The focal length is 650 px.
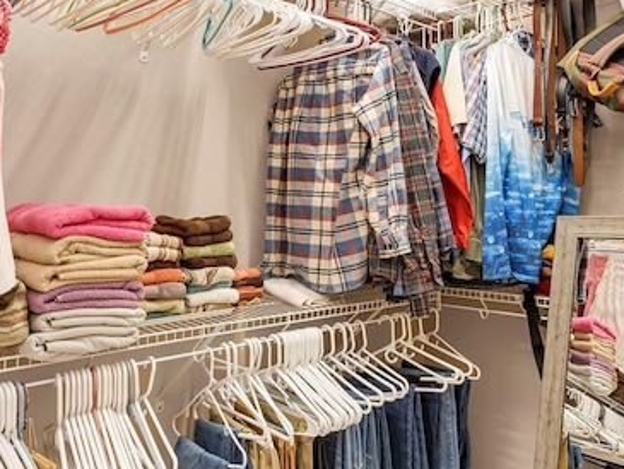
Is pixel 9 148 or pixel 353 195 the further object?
pixel 353 195

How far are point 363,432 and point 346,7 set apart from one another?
1372mm

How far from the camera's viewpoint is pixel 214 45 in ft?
5.86

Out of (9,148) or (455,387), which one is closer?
(9,148)

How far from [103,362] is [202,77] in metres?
0.94

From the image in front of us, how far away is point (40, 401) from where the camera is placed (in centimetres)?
175

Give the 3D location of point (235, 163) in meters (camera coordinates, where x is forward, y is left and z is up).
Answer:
(2.23, 0.27, 0.25)

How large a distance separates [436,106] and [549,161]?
1.37ft

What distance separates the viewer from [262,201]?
2322 millimetres

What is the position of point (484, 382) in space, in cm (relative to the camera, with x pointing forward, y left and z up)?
(275, -71, -61)

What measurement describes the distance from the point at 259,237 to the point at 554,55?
118cm

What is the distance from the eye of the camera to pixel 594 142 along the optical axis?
7.82ft

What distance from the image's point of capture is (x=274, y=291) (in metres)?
2.12

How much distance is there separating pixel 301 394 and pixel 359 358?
321 millimetres

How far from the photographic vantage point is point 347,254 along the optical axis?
205 cm

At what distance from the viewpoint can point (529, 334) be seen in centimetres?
259

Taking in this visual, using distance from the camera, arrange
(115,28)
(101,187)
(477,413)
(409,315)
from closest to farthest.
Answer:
(115,28), (101,187), (409,315), (477,413)

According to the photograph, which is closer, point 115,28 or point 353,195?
point 115,28

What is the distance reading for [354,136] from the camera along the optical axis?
6.66ft

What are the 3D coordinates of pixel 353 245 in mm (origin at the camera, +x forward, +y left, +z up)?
(2049, -126, -33)

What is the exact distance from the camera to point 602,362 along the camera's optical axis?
76.3 inches

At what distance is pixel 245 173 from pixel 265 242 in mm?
250

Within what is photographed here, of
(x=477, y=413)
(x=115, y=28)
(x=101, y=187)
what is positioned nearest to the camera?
(x=115, y=28)
